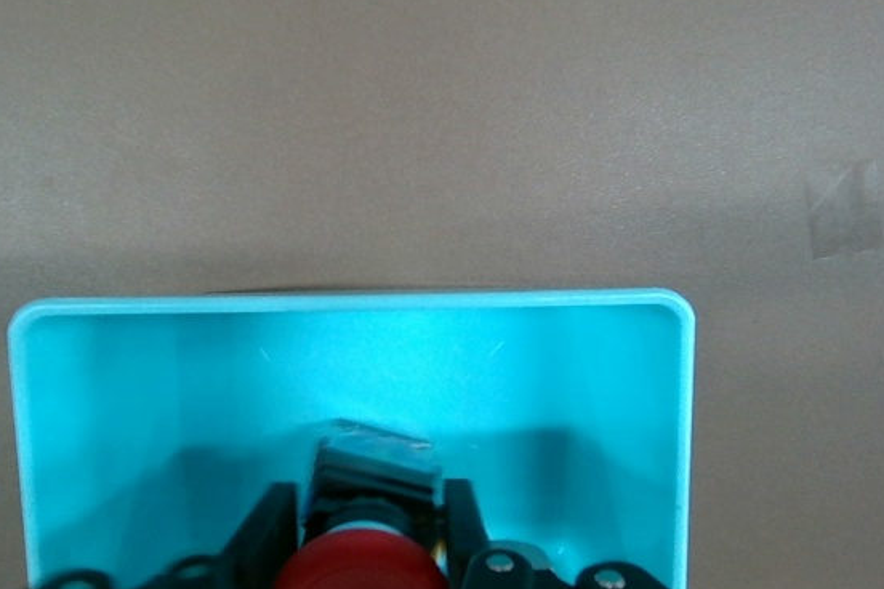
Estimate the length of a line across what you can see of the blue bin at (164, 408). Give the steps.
Physical span ≈ 14.2 cm
Edge pixels: (16, 433), (689, 442)
Apparent span = √((689 - 16)² + (442 - 433)²) = 673 px
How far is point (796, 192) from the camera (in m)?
0.202
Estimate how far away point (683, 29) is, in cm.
19.6
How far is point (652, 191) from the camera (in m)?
0.200
